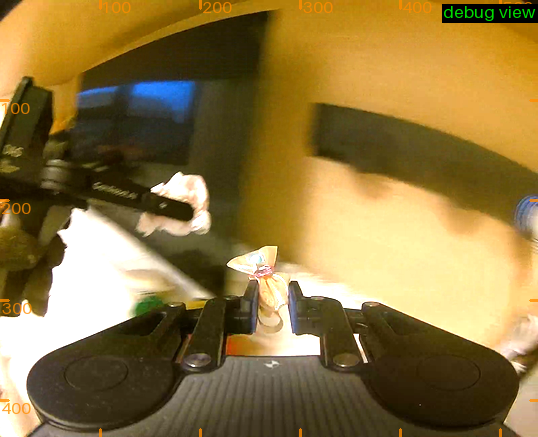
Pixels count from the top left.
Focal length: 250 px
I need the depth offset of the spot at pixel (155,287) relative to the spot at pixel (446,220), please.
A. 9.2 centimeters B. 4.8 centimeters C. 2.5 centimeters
A
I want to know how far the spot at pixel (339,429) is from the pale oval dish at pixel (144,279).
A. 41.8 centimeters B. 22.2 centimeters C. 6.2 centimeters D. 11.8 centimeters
A
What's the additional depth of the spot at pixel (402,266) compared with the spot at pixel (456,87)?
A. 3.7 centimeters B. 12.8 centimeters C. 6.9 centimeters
B
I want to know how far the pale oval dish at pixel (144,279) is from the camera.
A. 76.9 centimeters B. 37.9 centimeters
B
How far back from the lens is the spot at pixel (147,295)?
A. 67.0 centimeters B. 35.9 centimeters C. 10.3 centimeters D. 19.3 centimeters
B
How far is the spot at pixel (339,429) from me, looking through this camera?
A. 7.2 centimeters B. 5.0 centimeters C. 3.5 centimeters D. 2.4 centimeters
C
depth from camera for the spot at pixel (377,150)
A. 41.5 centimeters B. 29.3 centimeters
B
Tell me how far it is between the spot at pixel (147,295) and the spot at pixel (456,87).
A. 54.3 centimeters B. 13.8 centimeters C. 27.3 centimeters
A
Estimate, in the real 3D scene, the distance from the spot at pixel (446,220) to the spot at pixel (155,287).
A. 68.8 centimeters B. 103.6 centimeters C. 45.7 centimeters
C
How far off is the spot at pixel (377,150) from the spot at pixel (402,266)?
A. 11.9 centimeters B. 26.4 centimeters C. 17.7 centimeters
C
